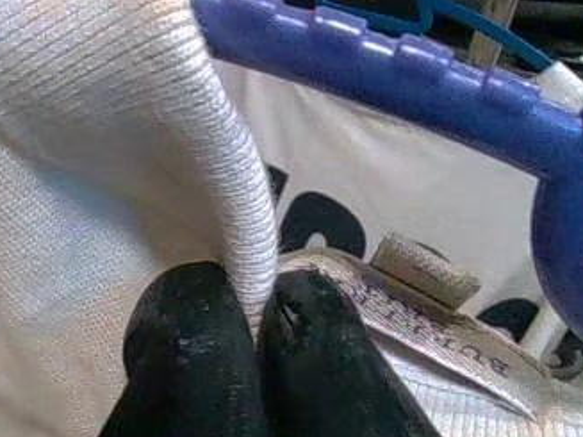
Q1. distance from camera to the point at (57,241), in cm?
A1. Depth: 10.1 centimeters.

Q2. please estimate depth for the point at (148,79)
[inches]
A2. Looks like 2.9 inches.

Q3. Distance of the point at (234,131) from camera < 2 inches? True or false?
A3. false

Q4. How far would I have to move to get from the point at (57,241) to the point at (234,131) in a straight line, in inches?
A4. That's roughly 1.5 inches.

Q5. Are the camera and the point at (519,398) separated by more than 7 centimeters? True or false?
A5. true

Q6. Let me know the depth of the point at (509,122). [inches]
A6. Approximately 3.3 inches.

